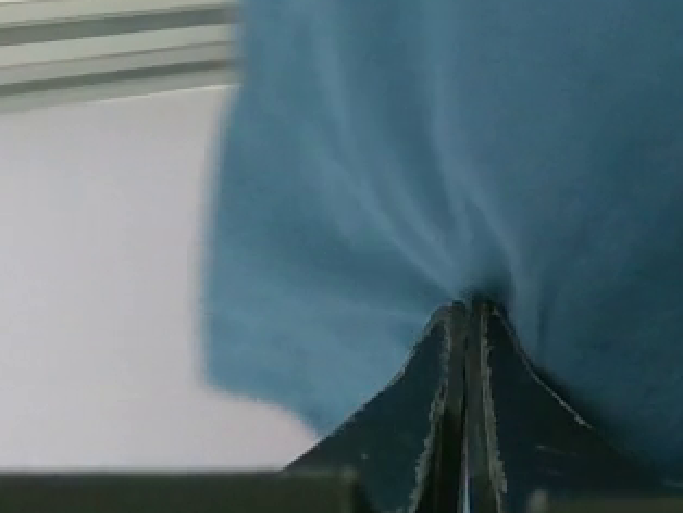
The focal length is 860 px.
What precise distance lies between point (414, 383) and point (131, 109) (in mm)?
273

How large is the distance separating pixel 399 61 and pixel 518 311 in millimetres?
67

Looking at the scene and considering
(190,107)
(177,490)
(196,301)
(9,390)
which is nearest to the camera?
(177,490)

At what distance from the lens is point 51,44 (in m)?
0.338

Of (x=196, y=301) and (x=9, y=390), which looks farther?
(x=196, y=301)

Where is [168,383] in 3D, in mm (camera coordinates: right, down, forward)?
(-60, 44, 316)

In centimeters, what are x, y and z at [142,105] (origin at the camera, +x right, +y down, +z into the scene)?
(-7.8, -6.1, 35.4)

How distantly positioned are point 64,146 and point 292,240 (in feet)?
0.492

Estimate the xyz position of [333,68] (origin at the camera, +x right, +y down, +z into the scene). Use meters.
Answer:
(-0.002, -0.045, 0.205)

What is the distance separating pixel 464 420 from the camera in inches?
3.75

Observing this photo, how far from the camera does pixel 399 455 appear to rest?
8.3 cm

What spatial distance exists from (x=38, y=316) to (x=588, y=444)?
265 mm

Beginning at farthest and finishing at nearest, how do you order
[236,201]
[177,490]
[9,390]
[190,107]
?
1. [190,107]
2. [9,390]
3. [236,201]
4. [177,490]

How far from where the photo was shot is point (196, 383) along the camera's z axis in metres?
0.318

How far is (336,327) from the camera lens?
214mm

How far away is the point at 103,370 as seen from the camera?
0.313m

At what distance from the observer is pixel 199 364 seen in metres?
0.320

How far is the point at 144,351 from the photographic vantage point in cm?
31.9

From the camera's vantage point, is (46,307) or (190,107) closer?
(46,307)

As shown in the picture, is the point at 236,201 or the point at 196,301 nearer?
the point at 236,201

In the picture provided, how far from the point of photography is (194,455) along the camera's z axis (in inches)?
12.16

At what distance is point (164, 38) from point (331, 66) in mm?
165

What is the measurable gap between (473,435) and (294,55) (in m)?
0.157
